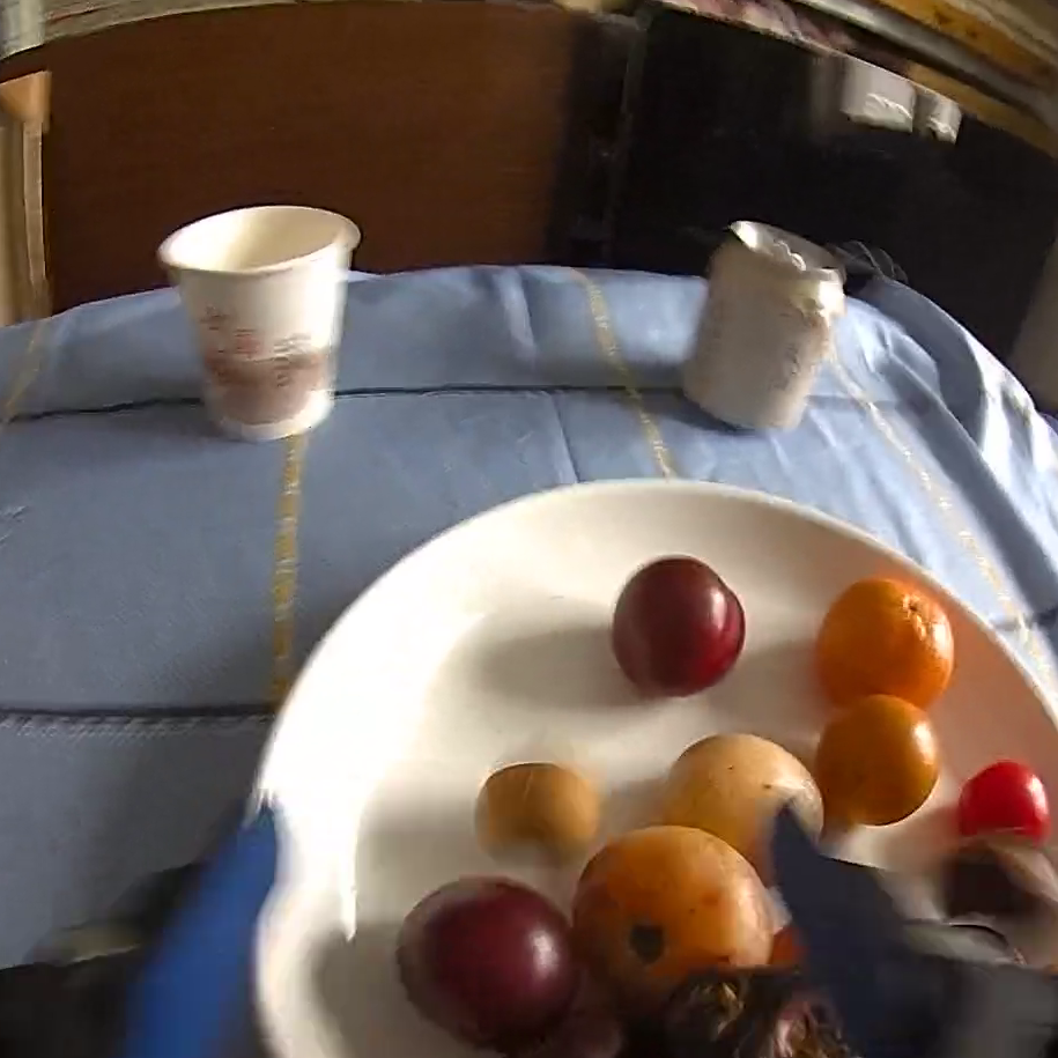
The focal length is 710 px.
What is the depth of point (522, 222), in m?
0.99
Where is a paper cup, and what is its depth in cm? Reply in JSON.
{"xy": [256, 318], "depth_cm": 23.3}
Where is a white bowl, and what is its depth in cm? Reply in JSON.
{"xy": [439, 653], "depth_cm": 19.6}
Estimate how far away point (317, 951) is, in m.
0.14
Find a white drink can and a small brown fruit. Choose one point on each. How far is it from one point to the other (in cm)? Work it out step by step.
White drink can: at (767, 334), depth ≈ 28.8 cm
Small brown fruit: at (540, 809), depth ≈ 16.9 cm
Gap in the image plane ≈ 20.2 cm
Depth gap = 28.8 - 16.9 = 11.9 cm
Total distance = √(gap in the image plane² + depth gap²) = √(20.2² + 11.9²) = 23.4 cm
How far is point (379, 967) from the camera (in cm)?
14.8
